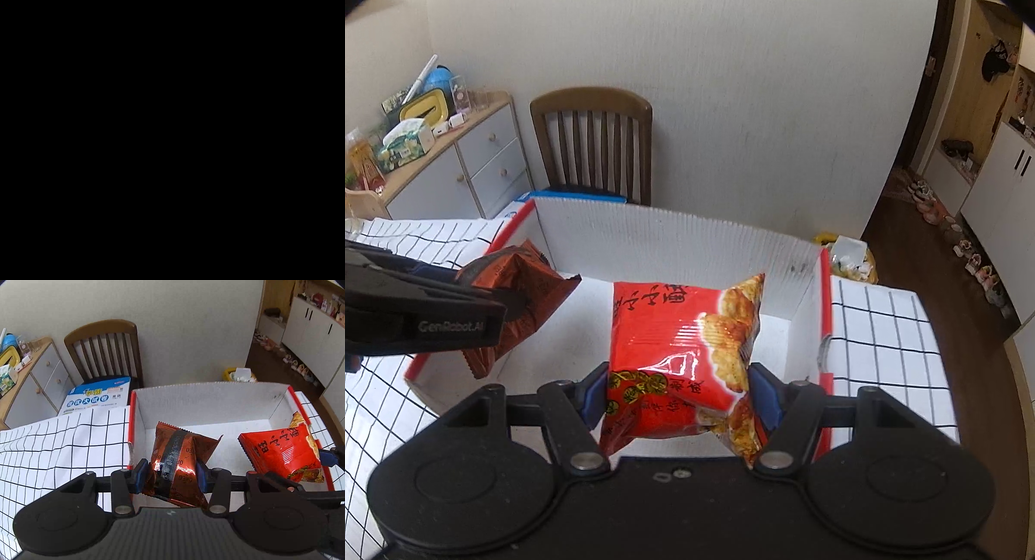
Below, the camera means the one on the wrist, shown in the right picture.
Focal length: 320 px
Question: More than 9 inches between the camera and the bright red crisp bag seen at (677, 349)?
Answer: no

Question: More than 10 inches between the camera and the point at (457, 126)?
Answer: yes

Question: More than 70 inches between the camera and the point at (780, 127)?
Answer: no

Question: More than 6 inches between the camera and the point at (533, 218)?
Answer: yes

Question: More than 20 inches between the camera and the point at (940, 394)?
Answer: no

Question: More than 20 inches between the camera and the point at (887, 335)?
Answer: no

